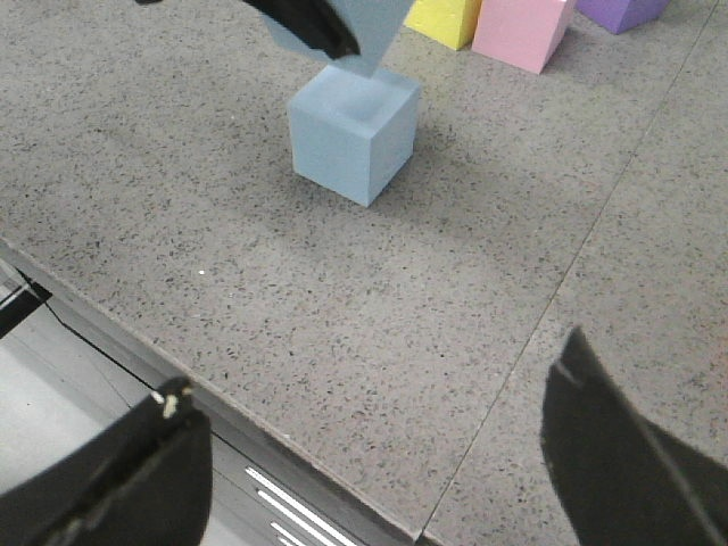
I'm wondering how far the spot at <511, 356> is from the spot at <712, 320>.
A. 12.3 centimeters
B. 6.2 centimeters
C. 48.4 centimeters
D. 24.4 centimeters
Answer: A
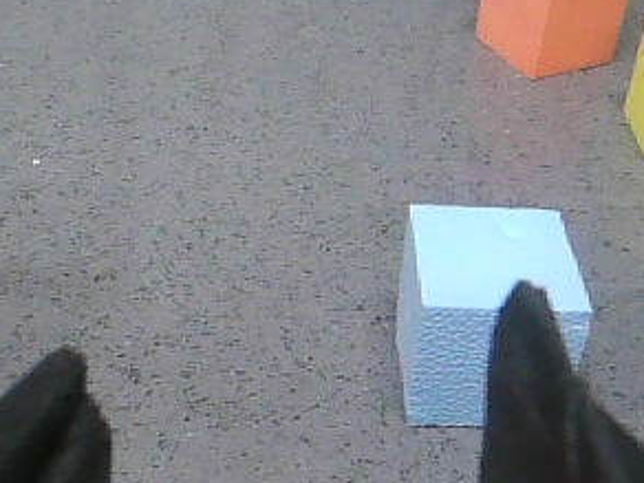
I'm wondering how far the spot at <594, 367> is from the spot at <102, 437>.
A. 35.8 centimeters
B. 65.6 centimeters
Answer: A
